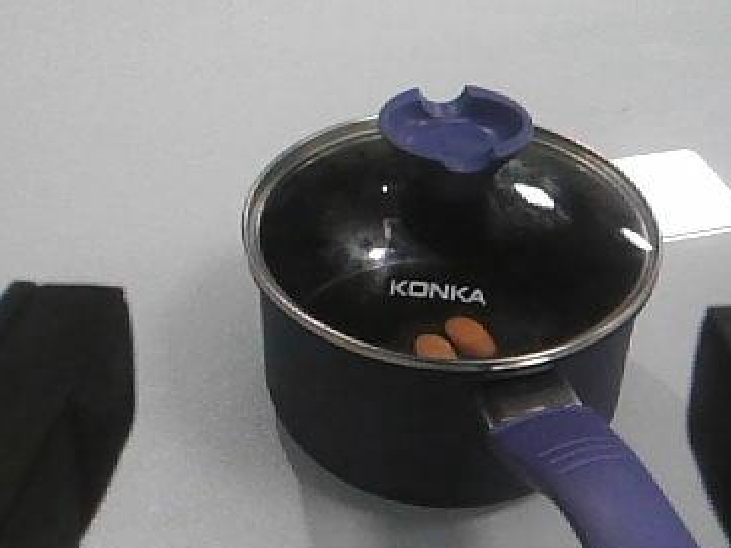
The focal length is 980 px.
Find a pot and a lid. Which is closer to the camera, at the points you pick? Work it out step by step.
Pot: at (468, 311), depth ≈ 35.1 cm
Lid: at (482, 214), depth ≈ 39.2 cm
Compare the depths: 35.1 < 39.2
Closer: pot
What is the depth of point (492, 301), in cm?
35.5
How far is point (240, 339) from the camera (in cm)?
46.9
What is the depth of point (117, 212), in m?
0.551
